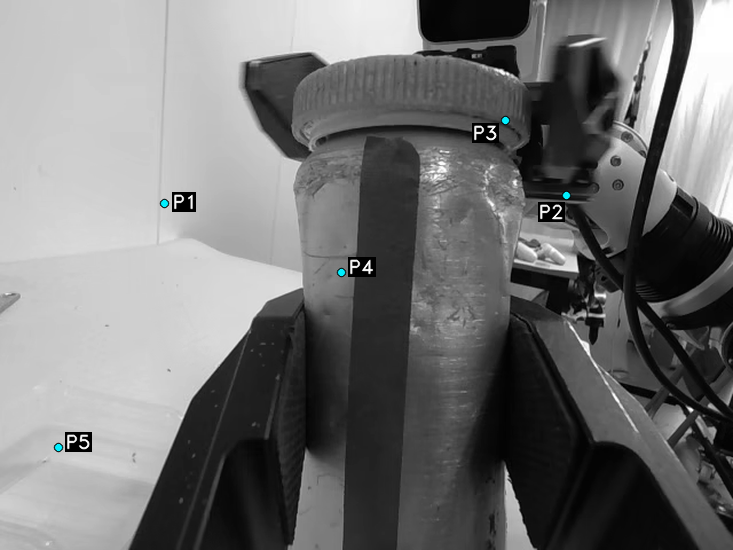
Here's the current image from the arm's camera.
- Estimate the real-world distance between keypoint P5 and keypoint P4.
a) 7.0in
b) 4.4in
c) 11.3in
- c) 11.3in
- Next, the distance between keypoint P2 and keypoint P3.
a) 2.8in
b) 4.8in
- a) 2.8in
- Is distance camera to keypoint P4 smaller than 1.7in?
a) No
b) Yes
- a) No
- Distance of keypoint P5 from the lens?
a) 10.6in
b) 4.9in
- a) 10.6in
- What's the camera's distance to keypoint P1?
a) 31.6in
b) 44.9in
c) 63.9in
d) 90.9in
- a) 31.6in
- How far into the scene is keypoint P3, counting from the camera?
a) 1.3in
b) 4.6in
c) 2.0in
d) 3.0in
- d) 3.0in
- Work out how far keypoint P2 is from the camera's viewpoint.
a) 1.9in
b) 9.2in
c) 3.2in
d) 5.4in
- d) 5.4in
